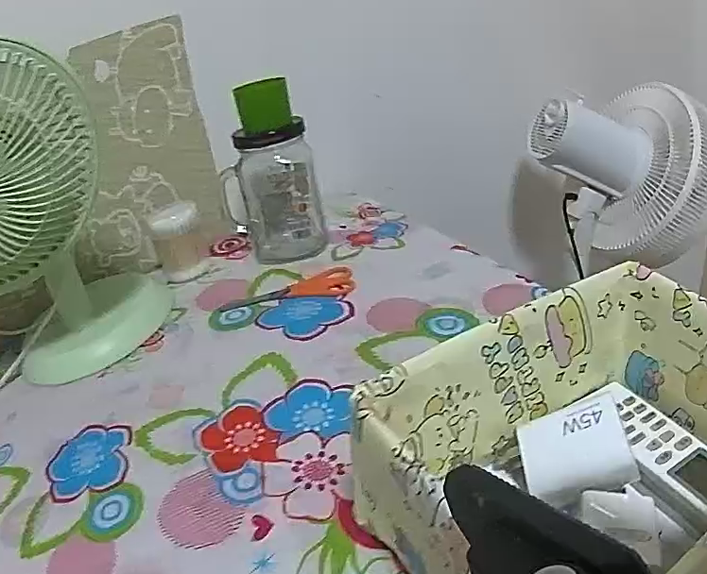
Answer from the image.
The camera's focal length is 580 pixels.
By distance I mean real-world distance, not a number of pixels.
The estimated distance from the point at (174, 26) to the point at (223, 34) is 5.8cm.
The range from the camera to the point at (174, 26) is 58.6cm.
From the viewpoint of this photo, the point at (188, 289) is 59.5cm away.
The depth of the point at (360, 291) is 52.2cm.
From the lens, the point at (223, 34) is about 61.7cm away.
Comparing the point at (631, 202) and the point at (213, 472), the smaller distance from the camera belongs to the point at (213, 472).
